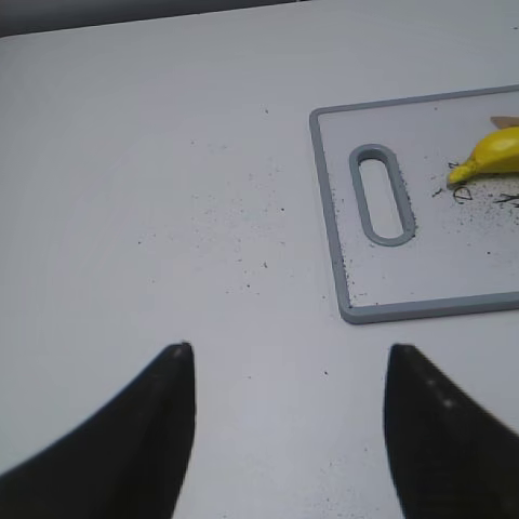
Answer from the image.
Question: Suppose you drive the end effector forward by 40 cm. Would you still come up short of the board located at (x=439, y=270)? Yes or no?
Answer: no

Question: For the board located at (x=439, y=270), what's the left/right correction for the gripper? A rough figure will do.
Answer: About 11 cm to the right.

